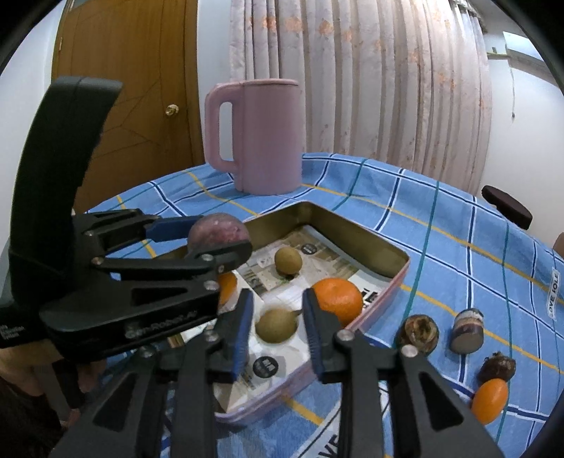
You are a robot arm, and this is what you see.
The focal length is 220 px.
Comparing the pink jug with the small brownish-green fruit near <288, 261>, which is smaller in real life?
the small brownish-green fruit
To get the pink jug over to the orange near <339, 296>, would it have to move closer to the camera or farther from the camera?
closer
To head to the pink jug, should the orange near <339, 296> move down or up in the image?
up
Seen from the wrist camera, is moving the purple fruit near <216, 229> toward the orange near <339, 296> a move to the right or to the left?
right
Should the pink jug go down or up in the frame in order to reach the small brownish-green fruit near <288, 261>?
down
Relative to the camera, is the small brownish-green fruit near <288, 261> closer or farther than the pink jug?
closer
